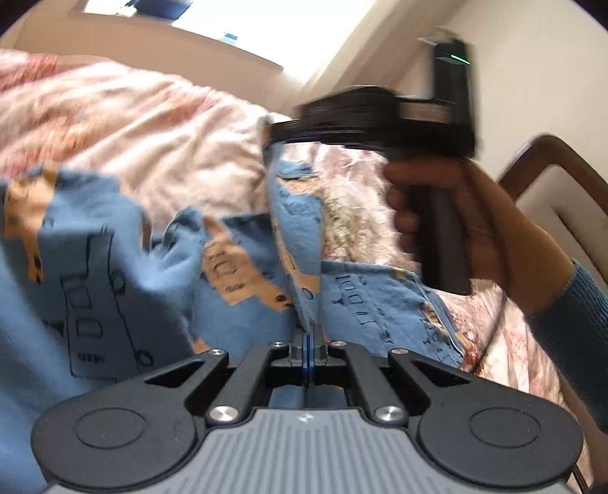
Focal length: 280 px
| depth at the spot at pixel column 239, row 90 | 134.0 cm |
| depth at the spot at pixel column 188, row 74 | 116.7 cm |
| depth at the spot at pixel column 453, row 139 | 15.2 cm |
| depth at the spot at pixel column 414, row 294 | 32.4 cm |
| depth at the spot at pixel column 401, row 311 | 28.9 cm |
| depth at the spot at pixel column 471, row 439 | 4.2 cm |
